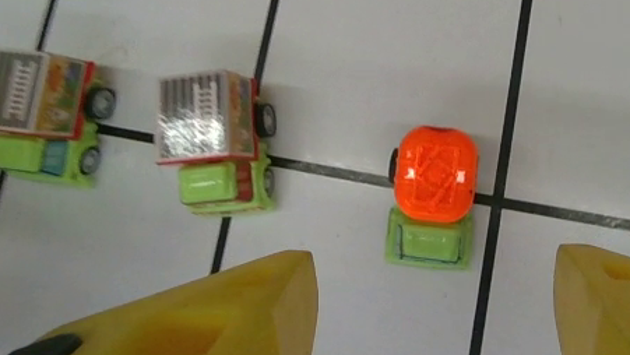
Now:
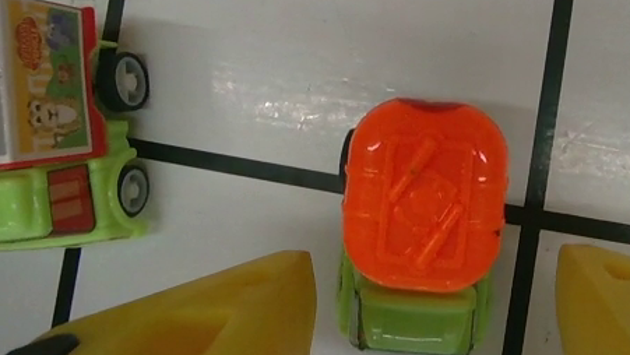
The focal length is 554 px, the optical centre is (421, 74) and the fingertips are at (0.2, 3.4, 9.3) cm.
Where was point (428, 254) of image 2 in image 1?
[436, 200]
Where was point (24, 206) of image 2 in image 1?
[225, 180]
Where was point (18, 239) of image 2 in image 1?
[221, 200]
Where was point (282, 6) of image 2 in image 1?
[355, 80]
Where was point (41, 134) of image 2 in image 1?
[237, 143]
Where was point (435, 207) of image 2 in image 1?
[440, 177]
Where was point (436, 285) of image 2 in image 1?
[440, 217]
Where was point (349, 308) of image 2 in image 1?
[395, 238]
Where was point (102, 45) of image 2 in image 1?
[255, 98]
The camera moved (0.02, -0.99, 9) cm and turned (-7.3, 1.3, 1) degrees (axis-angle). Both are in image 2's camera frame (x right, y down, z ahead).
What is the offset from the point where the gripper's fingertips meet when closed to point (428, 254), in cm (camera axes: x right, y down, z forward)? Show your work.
In image 1: (436, 200)
Lens distortion: small
Corrected for the turn = (436, 200) rotated by (7.3, -1.3, -1) degrees = (425, 127)
Parallax in y = 127 − 254 = -127 px
Pixels from centre = 127 − 74 = 53 px
Depth = (focal length × move down − pixels from centre × move ahead) / parallax = (554 × (-0.99) − 53 × 9) / (-127) = (-548.46 − 477) / (-127) = -1025.46 / (-127) = 8.1 cm
Right of the camera = (x − centre x) × depth / focal length = (428 − 421) × 8.1 / 554 = 0.1 cm
Down from the camera = (y − centre y) × depth / focal length = (254 − 74) × 8.1 / 554 = 2.6 cm
Offset = (right, down, depth) − fingertips = (0.1, 2.6, 8.1) − (0.2, 3.4, 9.3) = (-0.1, -0.8, -1.2) cm
Between the fingers? maybe
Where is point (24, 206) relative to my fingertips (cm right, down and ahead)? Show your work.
In image 1: (225, 180)
Lens distortion: small
Corrected for the turn = (225, 180) rotated by (7.3, -1.3, -1) degrees = (215, 112)
Parallax in x = 215 − 24 = 191 px
Pixels from centre = 215 − 421 = -206 px
Depth = (focal length × move right − pixels from centre × move ahead) / parallax = (554 × 0.02 − (-206) × 9) / 191 = (11.08 − (-1854)) / 191 = 1865.08 / 191 = 9.8 cm
Right of the camera = (x − centre x) × depth / focal length = (24 − 421) × 9.8 / 554 = -7.0 cm
Down from the camera = (y − centre y) × depth / focal length = (206 − 74) × 9.8 / 554 = 2.3 cm
Offset = (right, down, depth) − fingertips = (-7.0, 2.3, 9.8) − (0.2, 3.4, 9.3) = (-7.2, -1.1, 0.5) cm
Between the fingers? no
